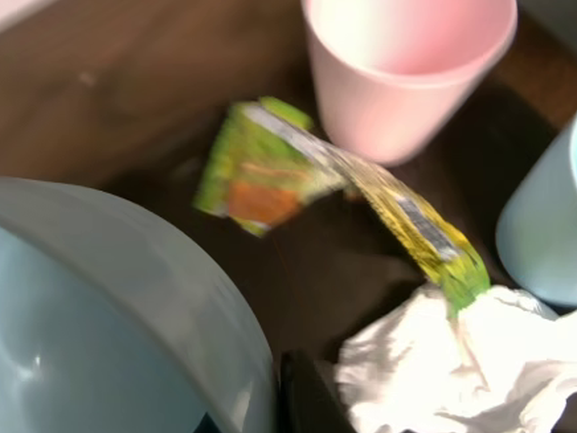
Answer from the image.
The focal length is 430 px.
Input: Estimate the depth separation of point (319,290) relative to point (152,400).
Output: approximately 0.079 metres
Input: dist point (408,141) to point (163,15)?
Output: approximately 0.182 metres
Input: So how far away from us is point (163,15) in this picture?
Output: approximately 0.273 metres
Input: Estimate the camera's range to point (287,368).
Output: approximately 0.080 metres
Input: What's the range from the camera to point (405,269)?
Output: approximately 0.209 metres
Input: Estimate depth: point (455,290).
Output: approximately 0.151 metres
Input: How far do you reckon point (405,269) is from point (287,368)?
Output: approximately 0.141 metres
